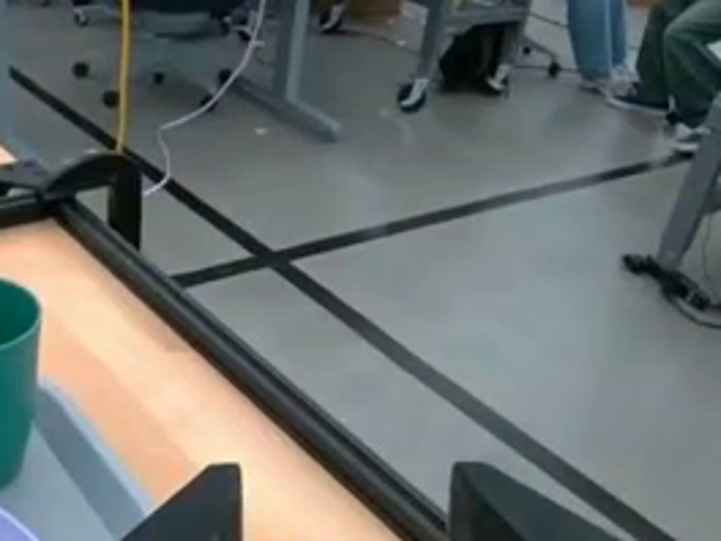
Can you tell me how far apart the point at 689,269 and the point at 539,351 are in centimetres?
78.9

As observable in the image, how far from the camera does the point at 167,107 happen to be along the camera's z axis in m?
3.427

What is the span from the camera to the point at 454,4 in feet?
12.430

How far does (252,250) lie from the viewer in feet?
8.254

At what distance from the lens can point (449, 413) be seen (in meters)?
1.978

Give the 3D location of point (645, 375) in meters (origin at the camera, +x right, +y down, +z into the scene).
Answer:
(0.695, 0.263, 2.253)

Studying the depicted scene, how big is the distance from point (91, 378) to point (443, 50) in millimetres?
3604

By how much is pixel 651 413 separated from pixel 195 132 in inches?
74.94

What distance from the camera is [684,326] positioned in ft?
8.248

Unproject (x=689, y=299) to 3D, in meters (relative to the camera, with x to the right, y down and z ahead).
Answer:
(0.925, 0.088, 2.633)

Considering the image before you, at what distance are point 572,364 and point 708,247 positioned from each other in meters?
0.985

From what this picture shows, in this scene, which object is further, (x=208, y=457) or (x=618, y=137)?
(x=618, y=137)

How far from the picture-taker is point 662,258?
2.763 meters

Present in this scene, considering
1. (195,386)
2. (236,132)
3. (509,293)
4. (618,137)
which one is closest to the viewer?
(195,386)

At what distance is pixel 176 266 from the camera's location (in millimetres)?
2372

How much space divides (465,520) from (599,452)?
6.359 ft

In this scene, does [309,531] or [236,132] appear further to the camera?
[236,132]

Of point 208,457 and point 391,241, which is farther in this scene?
point 391,241

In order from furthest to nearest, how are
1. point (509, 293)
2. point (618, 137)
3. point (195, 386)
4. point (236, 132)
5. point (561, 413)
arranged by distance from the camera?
point (618, 137) > point (236, 132) > point (509, 293) > point (561, 413) > point (195, 386)

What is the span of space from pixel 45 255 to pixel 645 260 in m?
2.340

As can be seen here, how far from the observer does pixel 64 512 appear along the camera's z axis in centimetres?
45.1

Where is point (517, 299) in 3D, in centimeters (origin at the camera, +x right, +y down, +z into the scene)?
(42.3, 8.3, 249.8)

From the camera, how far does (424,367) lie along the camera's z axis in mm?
2118
